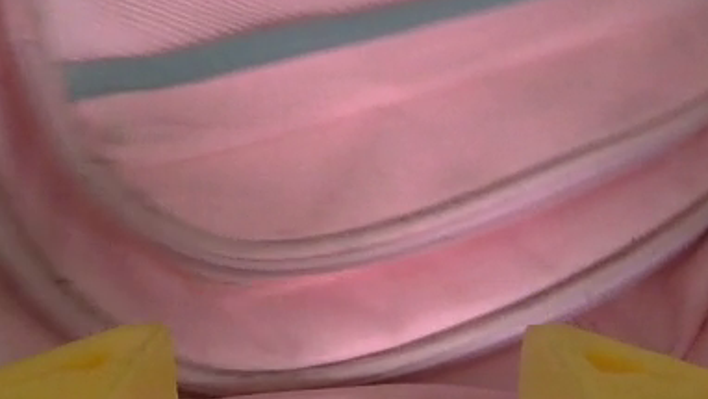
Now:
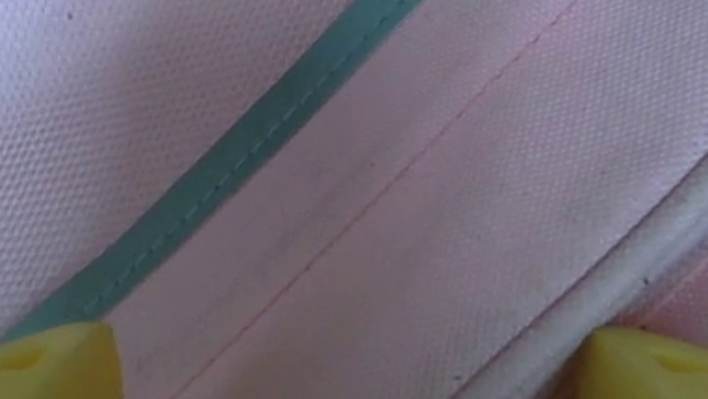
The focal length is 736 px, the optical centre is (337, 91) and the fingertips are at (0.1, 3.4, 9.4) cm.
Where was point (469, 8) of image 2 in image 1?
[589, 4]
